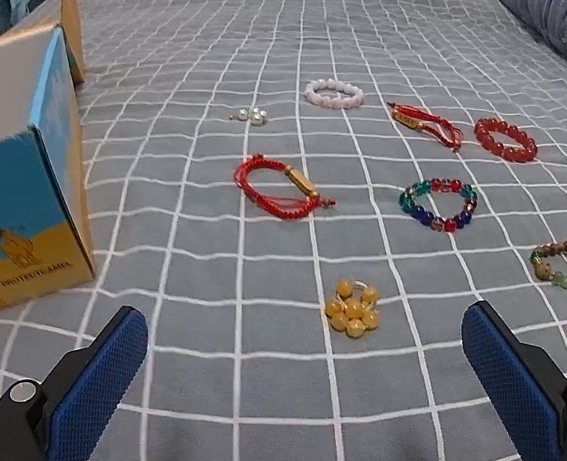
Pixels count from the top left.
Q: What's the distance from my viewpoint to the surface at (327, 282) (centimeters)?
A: 23.8 centimeters from the camera.
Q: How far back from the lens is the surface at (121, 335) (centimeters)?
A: Roughly 9.7 centimeters.
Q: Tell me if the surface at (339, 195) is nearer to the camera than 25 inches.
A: yes
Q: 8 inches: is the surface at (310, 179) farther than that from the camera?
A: yes
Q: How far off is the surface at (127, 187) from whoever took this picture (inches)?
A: I'd say 11.9 inches.
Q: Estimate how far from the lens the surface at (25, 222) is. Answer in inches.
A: Approximately 7.4 inches.
